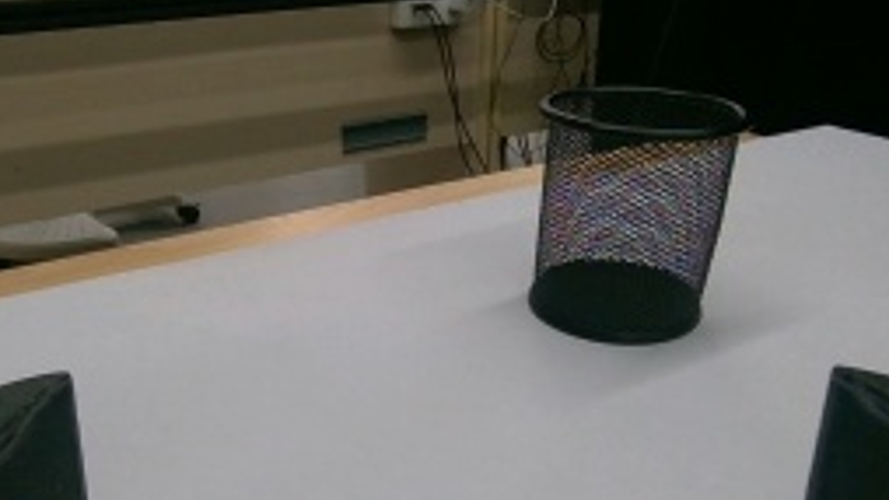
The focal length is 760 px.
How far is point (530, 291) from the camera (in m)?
0.386
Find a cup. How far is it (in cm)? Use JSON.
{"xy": [638, 162], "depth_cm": 30.6}
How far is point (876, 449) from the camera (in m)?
0.080
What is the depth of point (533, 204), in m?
0.521
